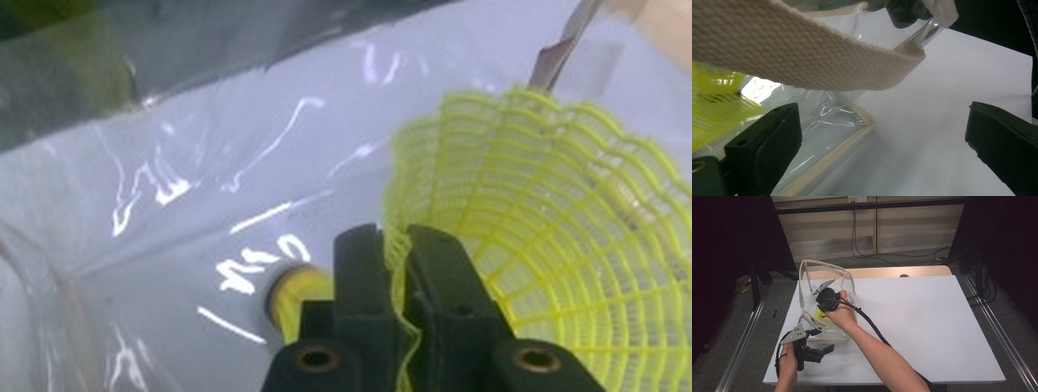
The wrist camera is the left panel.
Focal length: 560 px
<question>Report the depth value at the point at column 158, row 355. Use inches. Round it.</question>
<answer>Roughly 8 in</answer>
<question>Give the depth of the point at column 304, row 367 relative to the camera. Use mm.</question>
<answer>Roughly 66 mm</answer>
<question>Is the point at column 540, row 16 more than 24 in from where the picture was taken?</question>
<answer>No</answer>
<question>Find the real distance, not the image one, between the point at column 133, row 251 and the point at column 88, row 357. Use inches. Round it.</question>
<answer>Roughly 2 in</answer>
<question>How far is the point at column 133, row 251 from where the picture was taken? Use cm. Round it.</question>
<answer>Roughly 23 cm</answer>
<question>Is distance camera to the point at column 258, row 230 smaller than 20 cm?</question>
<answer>No</answer>
